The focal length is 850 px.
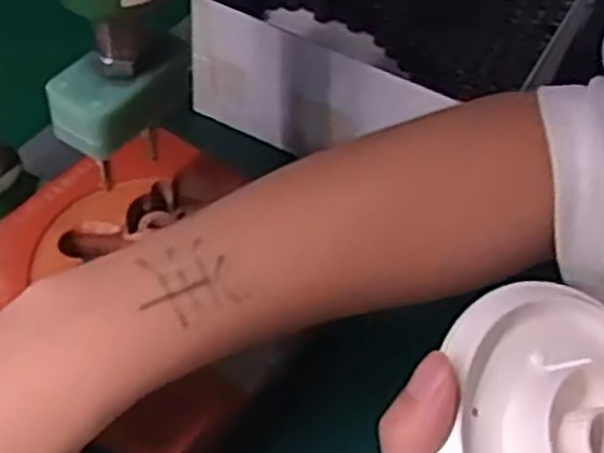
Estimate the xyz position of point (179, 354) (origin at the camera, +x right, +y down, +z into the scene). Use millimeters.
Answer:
(-43, 45, 296)

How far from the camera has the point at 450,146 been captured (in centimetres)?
34.7

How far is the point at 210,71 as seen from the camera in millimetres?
533

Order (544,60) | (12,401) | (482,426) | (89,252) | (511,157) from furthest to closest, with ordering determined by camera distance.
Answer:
(544,60)
(89,252)
(511,157)
(482,426)
(12,401)

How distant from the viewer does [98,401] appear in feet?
0.951

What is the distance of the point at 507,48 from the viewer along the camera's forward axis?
53.0 centimetres

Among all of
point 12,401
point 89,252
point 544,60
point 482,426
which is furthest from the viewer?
point 544,60

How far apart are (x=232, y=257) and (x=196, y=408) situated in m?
0.082

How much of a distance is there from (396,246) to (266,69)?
0.714ft

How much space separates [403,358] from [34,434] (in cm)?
16.7

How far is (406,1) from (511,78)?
0.323 feet

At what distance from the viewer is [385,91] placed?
477 mm

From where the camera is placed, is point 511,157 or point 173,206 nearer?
point 511,157

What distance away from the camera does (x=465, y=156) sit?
344 mm

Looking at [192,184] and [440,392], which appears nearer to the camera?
[440,392]

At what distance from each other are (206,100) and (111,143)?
224 millimetres

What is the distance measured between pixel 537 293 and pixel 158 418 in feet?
0.528

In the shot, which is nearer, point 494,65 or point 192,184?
point 192,184

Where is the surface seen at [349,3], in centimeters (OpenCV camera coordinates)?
(3.1, -14.8, 56.1)

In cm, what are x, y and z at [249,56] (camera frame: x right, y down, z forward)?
(-3.2, -10.3, 50.9)

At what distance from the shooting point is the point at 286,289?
0.314 m

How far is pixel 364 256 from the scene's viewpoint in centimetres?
32.4

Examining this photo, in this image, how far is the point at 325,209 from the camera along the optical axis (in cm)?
32.1
